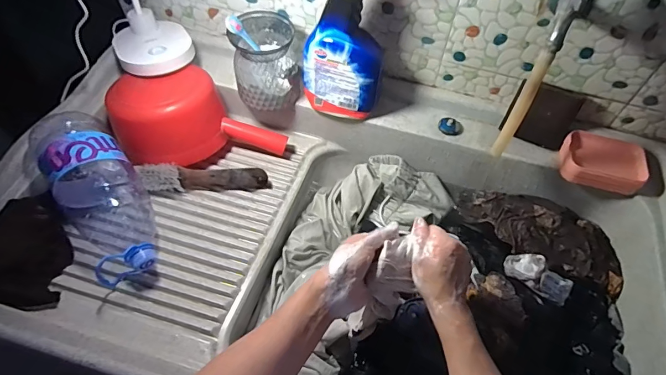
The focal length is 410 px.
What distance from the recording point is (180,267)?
1.950 ft

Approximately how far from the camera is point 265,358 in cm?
42.8

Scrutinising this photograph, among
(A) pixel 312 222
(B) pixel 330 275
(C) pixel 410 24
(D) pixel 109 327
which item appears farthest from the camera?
(A) pixel 312 222

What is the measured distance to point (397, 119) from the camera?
28.11 inches

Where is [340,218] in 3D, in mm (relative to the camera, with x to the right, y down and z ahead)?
(14, 55, 716)

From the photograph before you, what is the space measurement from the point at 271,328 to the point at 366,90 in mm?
399

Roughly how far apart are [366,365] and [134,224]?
37.5 centimetres

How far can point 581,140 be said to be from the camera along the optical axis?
66.3 cm

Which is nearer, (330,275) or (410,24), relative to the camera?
(330,275)

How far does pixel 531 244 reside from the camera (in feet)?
2.205

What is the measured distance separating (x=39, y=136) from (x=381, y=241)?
0.492 meters

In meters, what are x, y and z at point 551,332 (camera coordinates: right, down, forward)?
(0.314, 0.209, 0.565)

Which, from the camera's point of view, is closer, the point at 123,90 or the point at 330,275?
the point at 330,275

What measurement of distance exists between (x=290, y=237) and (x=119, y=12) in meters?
0.528

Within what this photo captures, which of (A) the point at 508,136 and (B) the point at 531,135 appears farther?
(B) the point at 531,135

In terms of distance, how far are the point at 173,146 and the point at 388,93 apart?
0.374m

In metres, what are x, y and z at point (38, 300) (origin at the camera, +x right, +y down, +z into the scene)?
(-0.371, 0.144, 0.539)

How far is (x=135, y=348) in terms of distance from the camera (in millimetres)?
496

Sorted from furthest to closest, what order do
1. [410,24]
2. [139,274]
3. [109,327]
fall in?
1. [410,24]
2. [139,274]
3. [109,327]

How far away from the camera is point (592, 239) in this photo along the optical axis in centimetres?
69.0

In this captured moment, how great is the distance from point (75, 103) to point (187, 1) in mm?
254

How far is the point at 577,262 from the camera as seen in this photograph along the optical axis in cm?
66.0

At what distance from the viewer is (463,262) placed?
0.496 m
